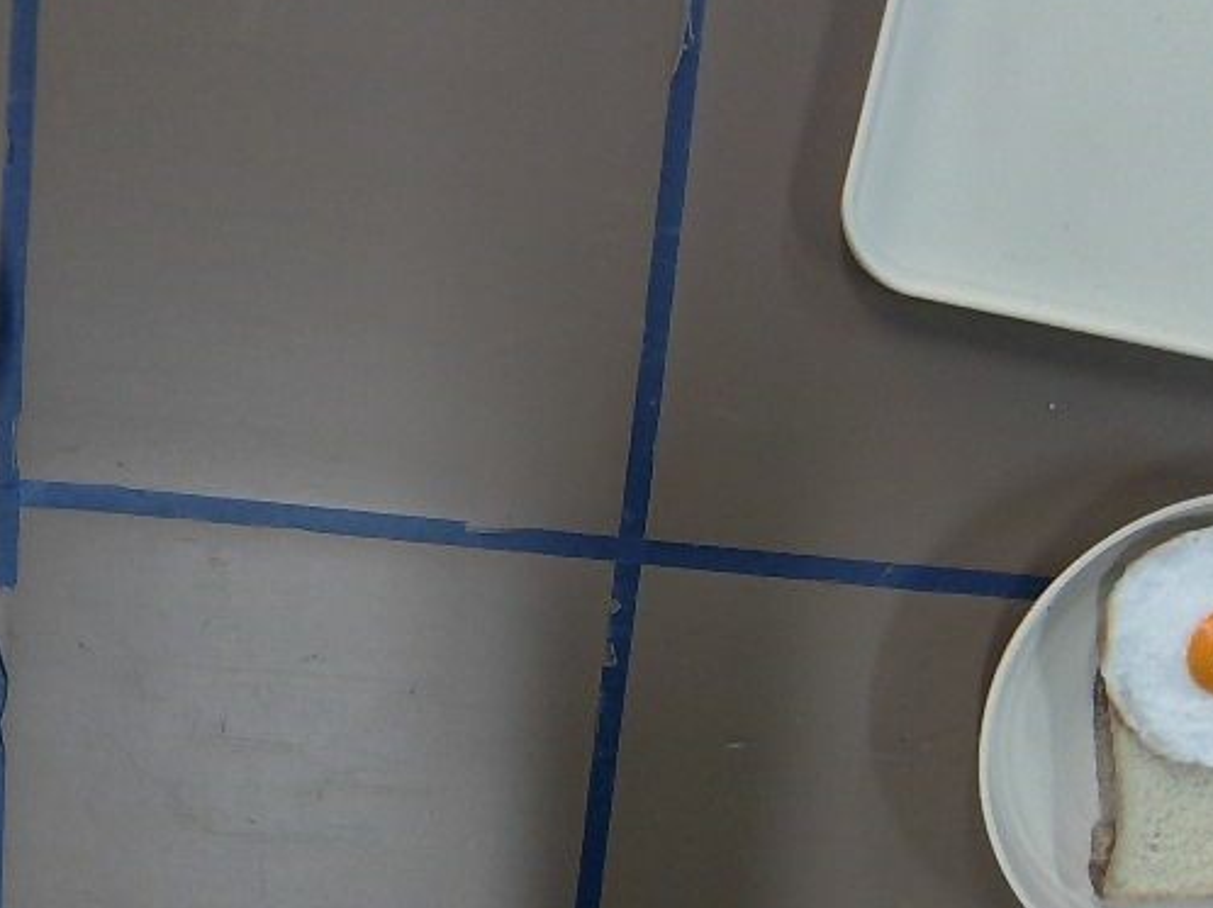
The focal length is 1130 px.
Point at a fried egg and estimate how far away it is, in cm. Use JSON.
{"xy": [1194, 612], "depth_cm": 41.5}
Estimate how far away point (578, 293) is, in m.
0.424
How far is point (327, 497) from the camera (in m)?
0.433
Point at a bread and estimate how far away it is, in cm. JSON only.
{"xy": [1189, 831], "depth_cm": 43.6}
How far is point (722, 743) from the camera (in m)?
0.448
